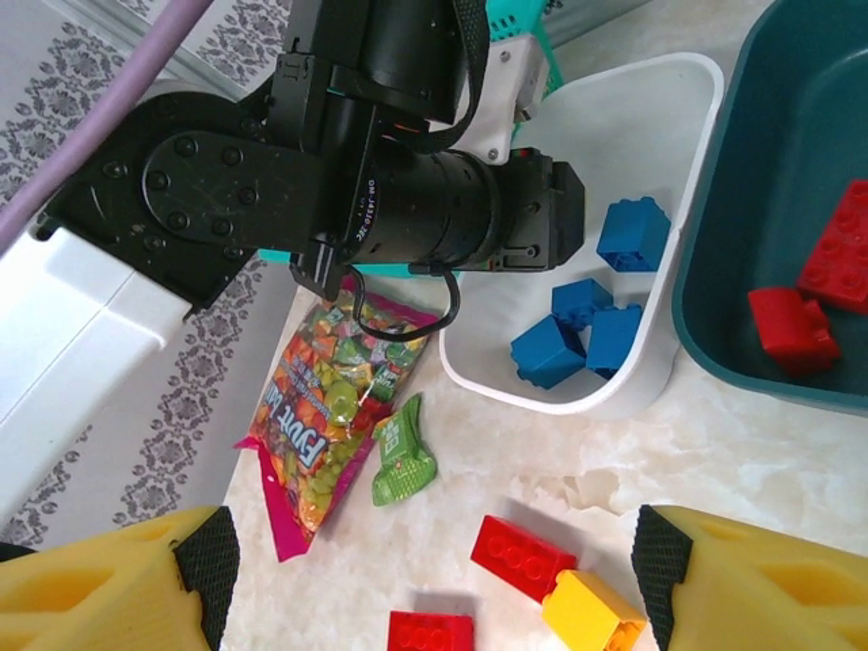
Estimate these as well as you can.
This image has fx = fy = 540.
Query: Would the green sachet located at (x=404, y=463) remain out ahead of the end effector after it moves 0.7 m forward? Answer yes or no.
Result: No.
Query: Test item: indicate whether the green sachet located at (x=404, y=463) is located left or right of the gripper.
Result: Left.
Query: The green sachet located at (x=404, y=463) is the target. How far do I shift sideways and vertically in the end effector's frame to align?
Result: 0.024 m to the left; 0.227 m down.
